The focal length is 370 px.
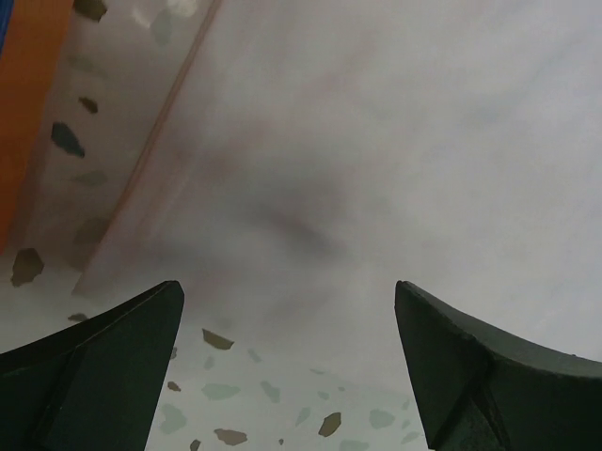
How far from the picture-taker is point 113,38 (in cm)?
14.2

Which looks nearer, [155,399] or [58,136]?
[155,399]

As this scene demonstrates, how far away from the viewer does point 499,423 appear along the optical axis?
0.071 meters

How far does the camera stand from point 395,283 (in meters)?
0.203

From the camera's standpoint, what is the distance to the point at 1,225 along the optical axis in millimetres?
158

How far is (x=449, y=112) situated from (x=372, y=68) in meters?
0.044

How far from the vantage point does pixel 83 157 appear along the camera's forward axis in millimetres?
155

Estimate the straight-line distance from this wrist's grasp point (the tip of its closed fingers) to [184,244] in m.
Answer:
0.059

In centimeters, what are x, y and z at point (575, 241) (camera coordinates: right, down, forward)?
(15.9, 0.8, 21.5)

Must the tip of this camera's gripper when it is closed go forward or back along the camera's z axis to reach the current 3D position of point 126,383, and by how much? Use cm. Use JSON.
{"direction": "back", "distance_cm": 4.7}

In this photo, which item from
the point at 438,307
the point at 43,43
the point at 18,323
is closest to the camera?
the point at 438,307

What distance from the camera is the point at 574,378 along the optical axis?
0.171ft

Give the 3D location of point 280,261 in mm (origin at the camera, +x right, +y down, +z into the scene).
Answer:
(-13, 17, 186)

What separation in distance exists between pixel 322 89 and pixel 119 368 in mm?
132

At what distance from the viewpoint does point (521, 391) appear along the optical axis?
0.064m

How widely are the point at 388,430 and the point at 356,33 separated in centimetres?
23.6

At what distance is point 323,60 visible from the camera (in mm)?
158

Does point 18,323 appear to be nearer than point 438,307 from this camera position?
No

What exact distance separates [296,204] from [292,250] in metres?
0.024

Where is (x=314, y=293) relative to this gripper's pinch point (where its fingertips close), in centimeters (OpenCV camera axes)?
(1.2, 1.0, 4.8)

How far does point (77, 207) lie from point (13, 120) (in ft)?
0.133

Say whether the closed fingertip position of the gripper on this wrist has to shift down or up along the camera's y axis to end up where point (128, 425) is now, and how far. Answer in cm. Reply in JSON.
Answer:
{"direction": "down", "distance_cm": 3.1}

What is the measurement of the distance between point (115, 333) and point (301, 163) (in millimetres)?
107

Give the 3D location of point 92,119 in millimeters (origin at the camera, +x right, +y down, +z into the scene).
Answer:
(-89, -45, 151)

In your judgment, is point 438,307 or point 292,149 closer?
point 438,307

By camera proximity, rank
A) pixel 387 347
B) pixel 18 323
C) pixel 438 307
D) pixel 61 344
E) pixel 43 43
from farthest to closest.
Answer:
pixel 387 347 > pixel 18 323 > pixel 43 43 > pixel 438 307 > pixel 61 344

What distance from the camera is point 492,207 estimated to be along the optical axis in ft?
0.648
